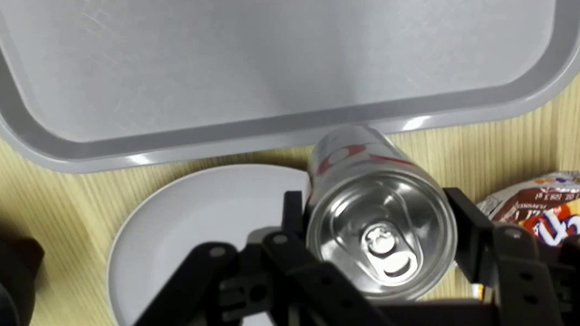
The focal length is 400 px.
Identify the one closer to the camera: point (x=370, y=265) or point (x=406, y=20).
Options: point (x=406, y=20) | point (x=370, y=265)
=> point (x=370, y=265)
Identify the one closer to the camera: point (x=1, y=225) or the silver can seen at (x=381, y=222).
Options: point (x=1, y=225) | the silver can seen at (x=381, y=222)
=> the silver can seen at (x=381, y=222)
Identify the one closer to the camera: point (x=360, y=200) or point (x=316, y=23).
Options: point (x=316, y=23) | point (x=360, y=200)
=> point (x=360, y=200)
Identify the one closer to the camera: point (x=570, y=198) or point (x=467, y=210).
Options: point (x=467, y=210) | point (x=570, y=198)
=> point (x=467, y=210)
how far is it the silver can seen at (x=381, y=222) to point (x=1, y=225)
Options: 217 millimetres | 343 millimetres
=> 343 millimetres
